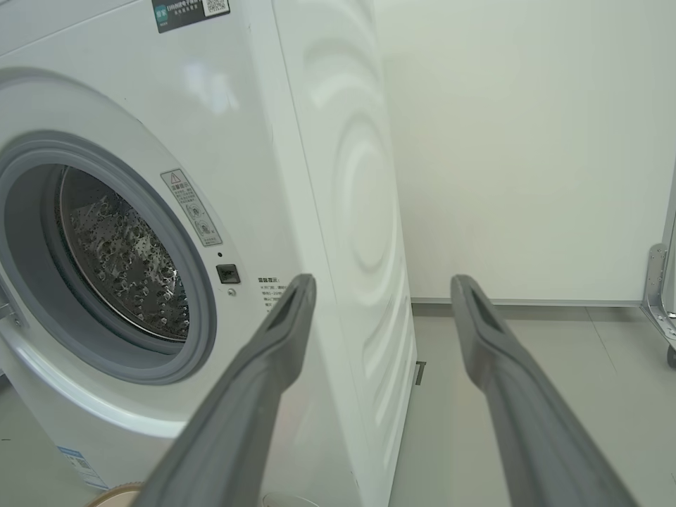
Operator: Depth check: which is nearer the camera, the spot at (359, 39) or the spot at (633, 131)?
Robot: The spot at (359, 39)
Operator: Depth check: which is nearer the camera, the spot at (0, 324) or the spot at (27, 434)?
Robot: The spot at (0, 324)
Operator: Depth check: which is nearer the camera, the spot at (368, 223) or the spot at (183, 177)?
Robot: The spot at (183, 177)
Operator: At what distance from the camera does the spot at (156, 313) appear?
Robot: Around 581 mm
